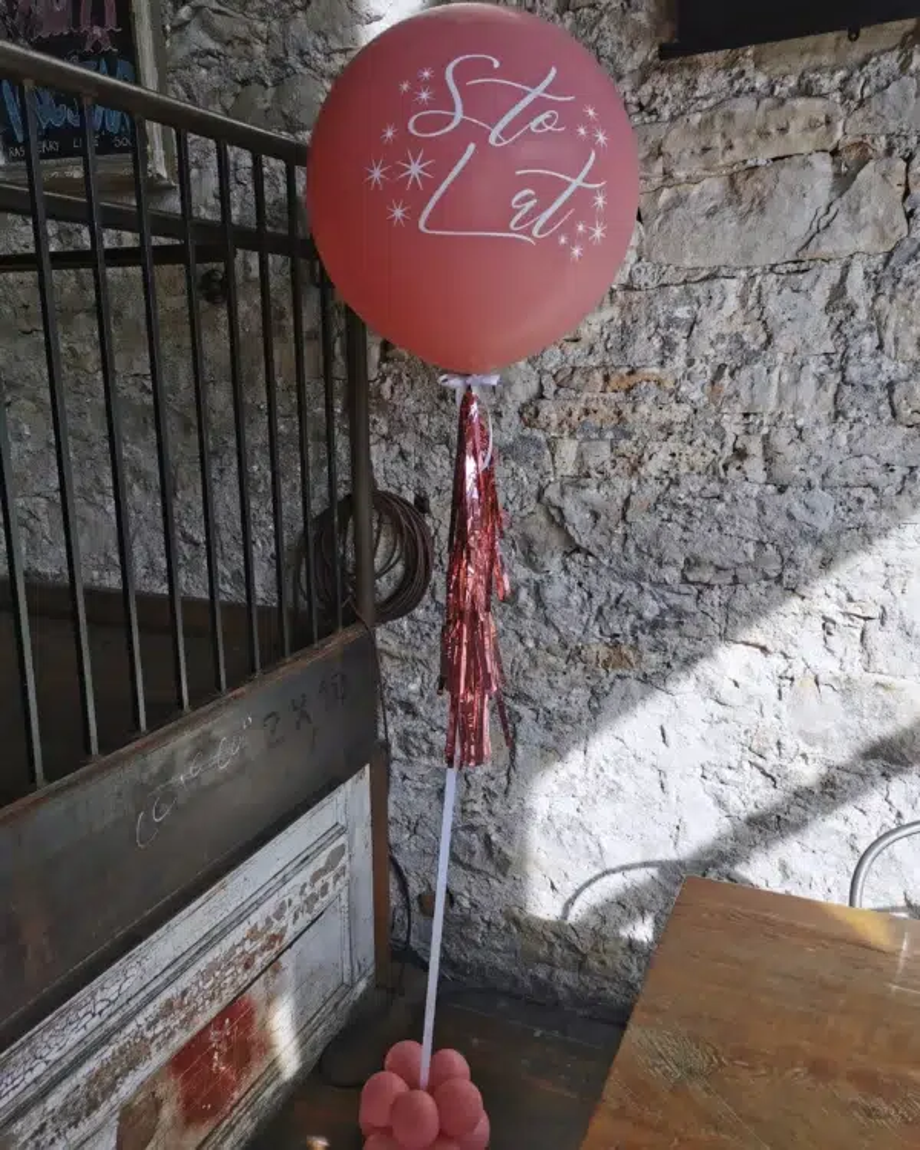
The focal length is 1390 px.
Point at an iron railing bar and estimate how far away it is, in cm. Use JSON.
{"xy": [60, 414], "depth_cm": 203.3}
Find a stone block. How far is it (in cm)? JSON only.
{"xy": [778, 213], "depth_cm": 253.5}
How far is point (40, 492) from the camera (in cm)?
318.3
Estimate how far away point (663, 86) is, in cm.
257.7
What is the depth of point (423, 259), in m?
2.15
